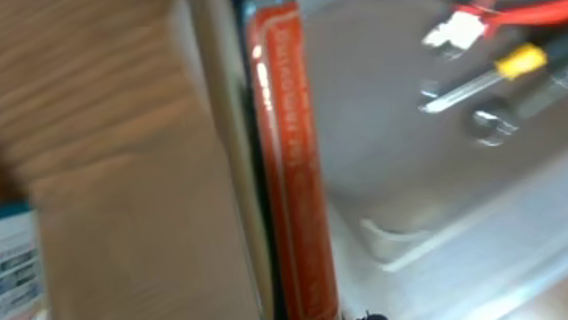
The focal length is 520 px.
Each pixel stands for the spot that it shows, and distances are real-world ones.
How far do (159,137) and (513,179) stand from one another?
219 mm

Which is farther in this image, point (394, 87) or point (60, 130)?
point (60, 130)

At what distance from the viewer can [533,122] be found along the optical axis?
0.985ft

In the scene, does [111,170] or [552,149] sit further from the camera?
[111,170]

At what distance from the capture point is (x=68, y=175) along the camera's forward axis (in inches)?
12.95

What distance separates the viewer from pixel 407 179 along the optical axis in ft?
1.013

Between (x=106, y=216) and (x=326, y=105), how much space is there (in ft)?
0.497

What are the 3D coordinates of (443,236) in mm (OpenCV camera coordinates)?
(99, 47, 309)

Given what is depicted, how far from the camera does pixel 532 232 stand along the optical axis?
0.304 m

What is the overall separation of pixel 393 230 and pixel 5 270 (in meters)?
0.219

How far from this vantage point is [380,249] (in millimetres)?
312

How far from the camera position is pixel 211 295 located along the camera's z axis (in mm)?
325

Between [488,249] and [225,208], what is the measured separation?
0.164 m

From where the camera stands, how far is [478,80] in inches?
11.87

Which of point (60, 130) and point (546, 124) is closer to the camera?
point (546, 124)

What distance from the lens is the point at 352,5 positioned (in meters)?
0.306

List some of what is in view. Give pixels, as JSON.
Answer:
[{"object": "orange-red strip", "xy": [285, 129]}]

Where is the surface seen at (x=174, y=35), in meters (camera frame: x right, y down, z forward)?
(-0.065, -0.075, 0.319)
